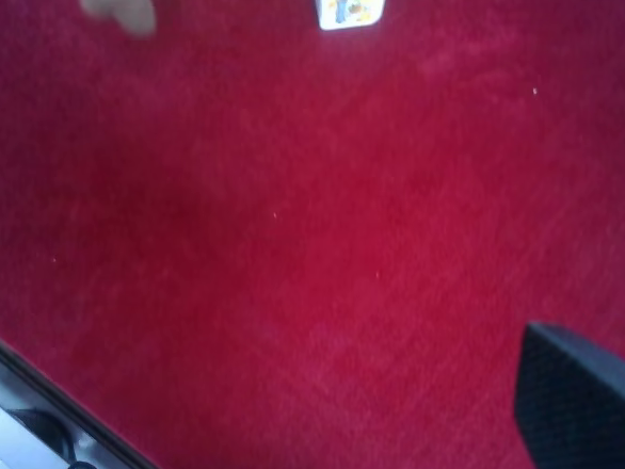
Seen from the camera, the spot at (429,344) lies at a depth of 0.38 meters.
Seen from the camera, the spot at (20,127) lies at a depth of 0.41 meters.
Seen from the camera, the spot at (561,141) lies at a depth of 0.41 meters.
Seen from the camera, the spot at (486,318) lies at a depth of 0.38 meters.
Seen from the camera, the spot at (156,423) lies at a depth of 0.36 meters.
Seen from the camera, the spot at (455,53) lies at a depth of 0.43 meters.
